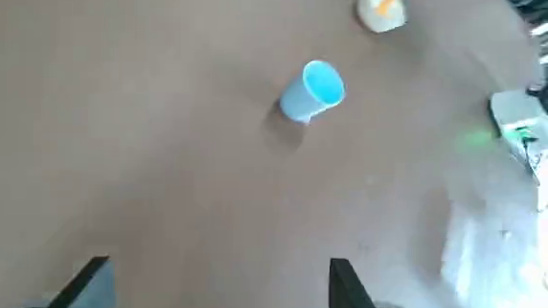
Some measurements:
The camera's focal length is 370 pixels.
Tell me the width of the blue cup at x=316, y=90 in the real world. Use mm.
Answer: The blue cup at x=316, y=90: about 65 mm.
